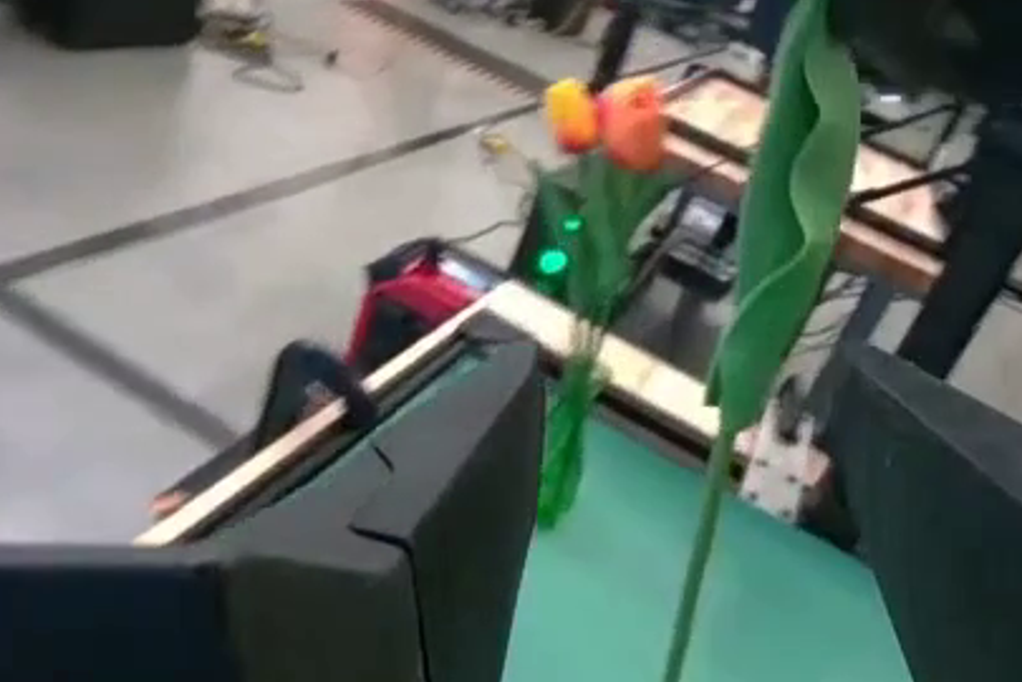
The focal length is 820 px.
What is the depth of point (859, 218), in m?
1.76
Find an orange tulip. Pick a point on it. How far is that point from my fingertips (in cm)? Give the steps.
Where the fingertips would meet: pixel (699, 385), depth ~ 11.0 cm
Orange tulip: pixel (571, 107), depth ~ 50.3 cm
Ahead = object depth - fingertip depth = 50.3 - 11.0 = 39.3 cm
Right of the fingertips ~ -4.2 cm
Down from the fingertips ~ -10.2 cm
Straight-line distance = sqrt(ahead**2 + right**2 + down**2) = sqrt(39.3**2 + (-4.2)**2 + (-10.2)**2) = 40.8 cm
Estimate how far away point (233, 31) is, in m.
3.80
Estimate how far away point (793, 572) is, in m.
0.66
